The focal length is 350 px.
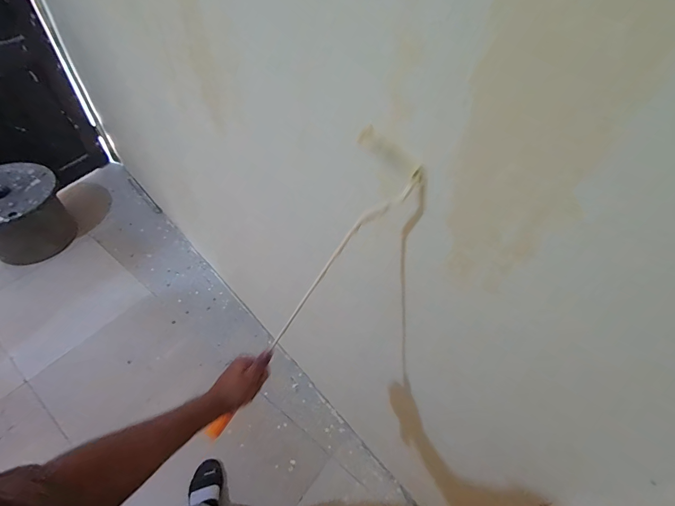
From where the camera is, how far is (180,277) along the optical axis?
1871mm

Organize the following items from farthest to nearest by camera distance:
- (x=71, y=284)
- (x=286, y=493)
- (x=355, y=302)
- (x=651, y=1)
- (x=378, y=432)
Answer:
(x=71, y=284), (x=355, y=302), (x=378, y=432), (x=286, y=493), (x=651, y=1)

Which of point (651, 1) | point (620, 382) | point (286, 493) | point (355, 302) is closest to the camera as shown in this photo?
point (651, 1)

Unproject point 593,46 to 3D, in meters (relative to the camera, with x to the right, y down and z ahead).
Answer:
(0.213, -0.173, 0.291)

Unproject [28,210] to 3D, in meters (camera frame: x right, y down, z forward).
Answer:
(-1.466, -0.200, 1.656)

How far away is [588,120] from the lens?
0.321 meters

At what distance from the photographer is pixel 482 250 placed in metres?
0.495

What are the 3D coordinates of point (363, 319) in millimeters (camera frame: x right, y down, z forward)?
(119, 298, 1573)

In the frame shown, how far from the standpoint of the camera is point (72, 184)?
231.2cm

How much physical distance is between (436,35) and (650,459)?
2.050 ft

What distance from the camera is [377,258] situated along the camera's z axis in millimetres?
1577

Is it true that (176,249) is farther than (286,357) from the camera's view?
Yes

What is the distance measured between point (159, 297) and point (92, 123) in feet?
4.525

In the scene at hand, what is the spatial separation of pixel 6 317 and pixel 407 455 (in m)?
1.938

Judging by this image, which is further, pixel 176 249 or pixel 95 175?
pixel 95 175

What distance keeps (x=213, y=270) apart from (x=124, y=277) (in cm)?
44.8

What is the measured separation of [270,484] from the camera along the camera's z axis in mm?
1272

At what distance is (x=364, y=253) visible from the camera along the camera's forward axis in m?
1.598

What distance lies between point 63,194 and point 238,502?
7.237 feet

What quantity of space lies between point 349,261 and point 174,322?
912 mm

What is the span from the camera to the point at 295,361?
1.600m

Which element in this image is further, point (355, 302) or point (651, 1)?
point (355, 302)

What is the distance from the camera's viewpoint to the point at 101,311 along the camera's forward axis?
5.636 ft
